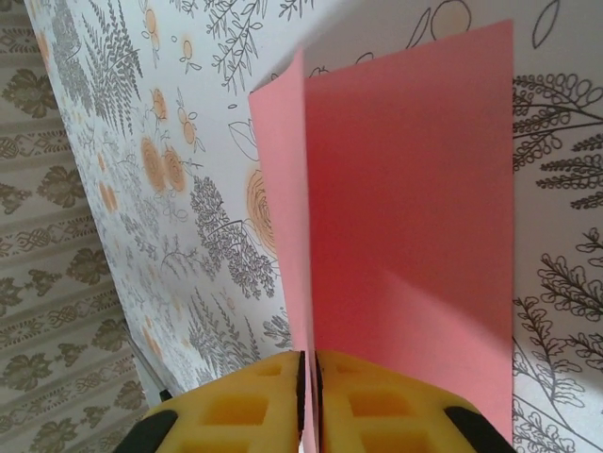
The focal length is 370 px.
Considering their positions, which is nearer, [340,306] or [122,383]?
[340,306]

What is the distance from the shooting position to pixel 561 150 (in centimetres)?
7.0

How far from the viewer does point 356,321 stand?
12.9cm

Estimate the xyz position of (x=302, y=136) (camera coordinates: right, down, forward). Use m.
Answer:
(0.000, -0.030, 0.124)

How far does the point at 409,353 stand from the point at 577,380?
0.146 ft

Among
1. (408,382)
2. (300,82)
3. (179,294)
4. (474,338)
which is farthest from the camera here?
(179,294)

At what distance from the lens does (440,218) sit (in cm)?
9.3

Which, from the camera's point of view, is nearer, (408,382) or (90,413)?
(408,382)

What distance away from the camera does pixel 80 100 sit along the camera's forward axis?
383 millimetres

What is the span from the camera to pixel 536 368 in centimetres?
8.6

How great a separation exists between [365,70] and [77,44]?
1.106ft

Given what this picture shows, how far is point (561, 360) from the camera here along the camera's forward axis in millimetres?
81

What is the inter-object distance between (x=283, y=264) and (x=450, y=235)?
3.31 inches

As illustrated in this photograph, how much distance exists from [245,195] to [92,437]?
76.2cm

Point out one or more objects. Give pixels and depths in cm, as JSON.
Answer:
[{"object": "sheet", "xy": [415, 236], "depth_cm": 10.1}]

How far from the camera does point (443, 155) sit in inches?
3.45

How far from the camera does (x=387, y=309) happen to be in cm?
11.6

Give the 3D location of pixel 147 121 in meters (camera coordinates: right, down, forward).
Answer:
(-0.104, -0.070, 0.243)
